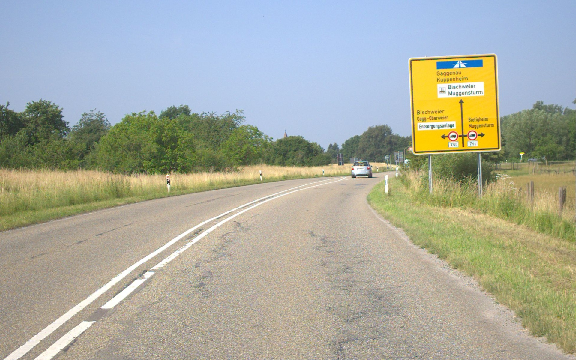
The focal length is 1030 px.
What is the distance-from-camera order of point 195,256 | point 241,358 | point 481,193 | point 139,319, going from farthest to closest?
point 481,193
point 195,256
point 139,319
point 241,358

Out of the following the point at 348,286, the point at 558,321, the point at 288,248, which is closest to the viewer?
the point at 558,321

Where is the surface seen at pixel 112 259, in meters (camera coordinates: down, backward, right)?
(1.26, -15.52, -2.62)

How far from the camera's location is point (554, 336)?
27.4 feet

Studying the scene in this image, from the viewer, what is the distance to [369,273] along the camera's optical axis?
13.7 meters

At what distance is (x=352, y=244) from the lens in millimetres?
18355

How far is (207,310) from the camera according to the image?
10.3 m

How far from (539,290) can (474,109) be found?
85.3 ft

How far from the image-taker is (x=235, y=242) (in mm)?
18717

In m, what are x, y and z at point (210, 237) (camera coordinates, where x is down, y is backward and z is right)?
(1.16, -19.59, -1.44)

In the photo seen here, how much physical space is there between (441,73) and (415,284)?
983 inches

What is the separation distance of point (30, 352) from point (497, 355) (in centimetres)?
365

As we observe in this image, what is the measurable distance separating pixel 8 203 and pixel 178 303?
1904 cm

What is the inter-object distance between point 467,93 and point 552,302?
2713cm

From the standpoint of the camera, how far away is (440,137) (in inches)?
1435

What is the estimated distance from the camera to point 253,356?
312 inches

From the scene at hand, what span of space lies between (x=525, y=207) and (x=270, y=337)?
23.6 m

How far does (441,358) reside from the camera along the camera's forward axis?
794 centimetres

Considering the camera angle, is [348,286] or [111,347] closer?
[111,347]

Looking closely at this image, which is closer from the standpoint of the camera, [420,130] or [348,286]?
[348,286]

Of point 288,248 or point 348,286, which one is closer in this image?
point 348,286

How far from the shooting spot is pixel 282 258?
15504 mm

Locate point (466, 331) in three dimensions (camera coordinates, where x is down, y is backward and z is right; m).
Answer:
(1.34, -8.98, 1.57)
